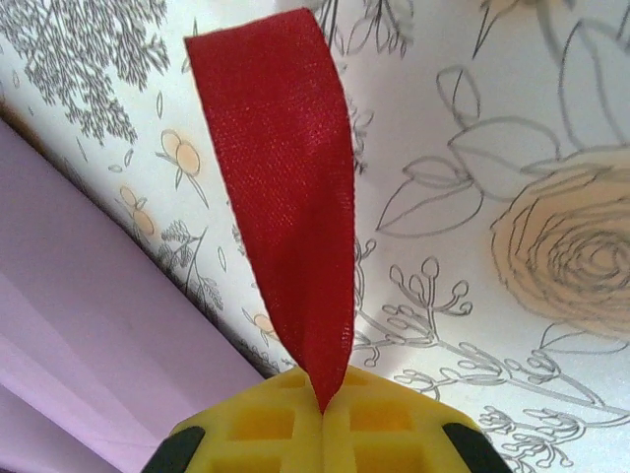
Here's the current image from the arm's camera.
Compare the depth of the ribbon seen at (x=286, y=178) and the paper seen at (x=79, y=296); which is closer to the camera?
The ribbon
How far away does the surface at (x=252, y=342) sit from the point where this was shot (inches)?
6.2 inches
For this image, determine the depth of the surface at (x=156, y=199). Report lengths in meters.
0.133 meters
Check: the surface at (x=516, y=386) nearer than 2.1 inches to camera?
Nope
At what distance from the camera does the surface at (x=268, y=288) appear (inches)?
2.4 inches
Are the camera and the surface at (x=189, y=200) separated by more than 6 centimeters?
Yep
